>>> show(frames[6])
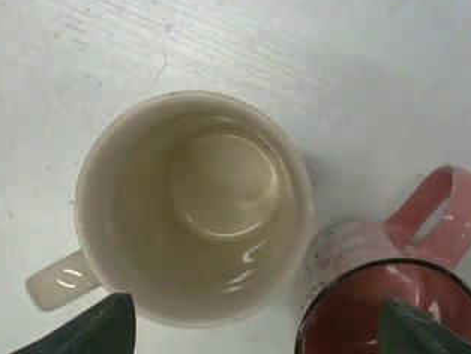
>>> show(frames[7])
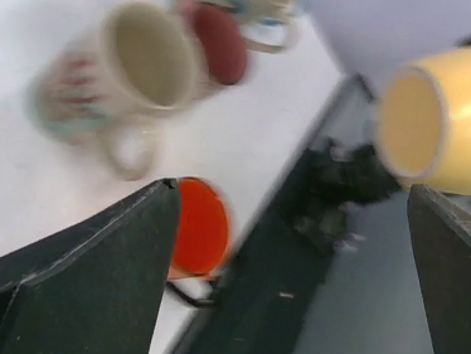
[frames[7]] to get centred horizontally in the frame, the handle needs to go right.
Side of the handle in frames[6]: right.
